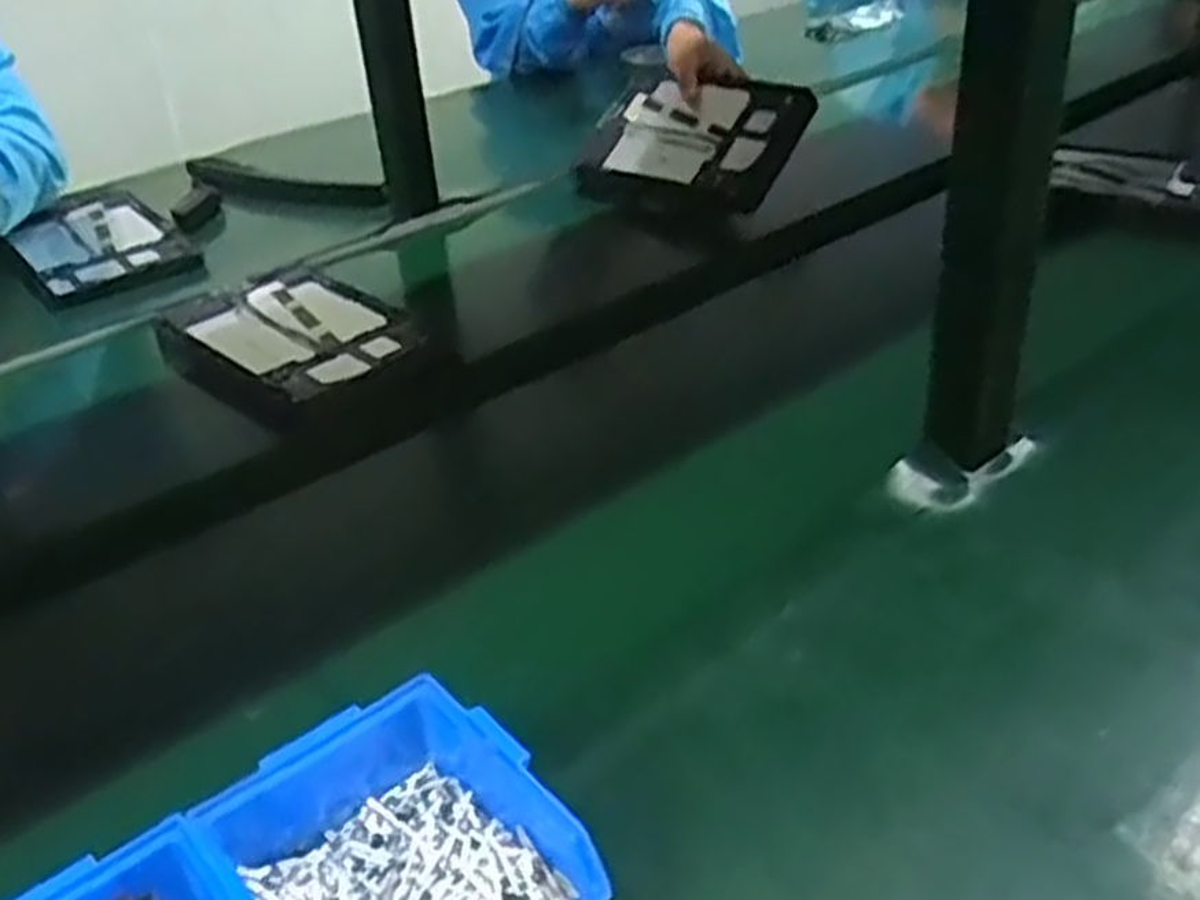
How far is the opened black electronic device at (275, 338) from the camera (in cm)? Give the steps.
Edge pixels: (192, 383), (405, 312)
Real size ≈ 19.8 cm
Size in the image = √((405 − 192)² + (383 − 312)²) = 225 px
Focal length ≈ 1080 px
Distance from the camera = focal length × real size / size in the image = 1080 × 19.8 / 225 = 95.0 cm
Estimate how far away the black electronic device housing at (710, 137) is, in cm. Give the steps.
Edge pixels: (588, 140), (794, 150)
Real size ≈ 23.5 cm
Size in the image = √((794 − 588)² + (150 − 140)²) = 206 px
Distance from the camera = focal length × real size / size in the image = 1080 × 23.5 / 206 = 123.2 cm
